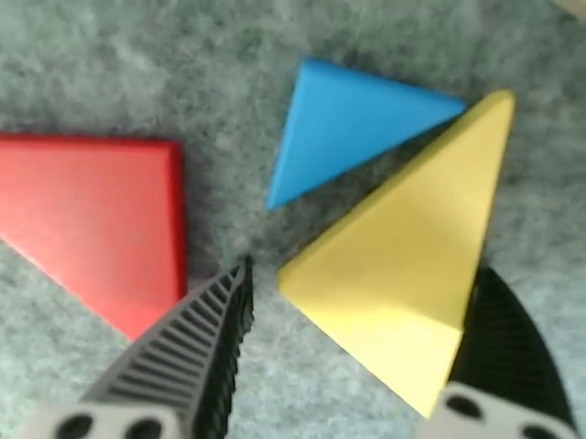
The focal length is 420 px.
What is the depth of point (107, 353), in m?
0.121
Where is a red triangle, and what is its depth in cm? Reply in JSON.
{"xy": [102, 220], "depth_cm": 9.4}
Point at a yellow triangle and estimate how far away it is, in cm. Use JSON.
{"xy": [403, 265], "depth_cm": 9.8}
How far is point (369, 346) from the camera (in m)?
0.107
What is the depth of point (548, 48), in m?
0.085
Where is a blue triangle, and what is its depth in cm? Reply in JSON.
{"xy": [352, 123], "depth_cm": 8.4}
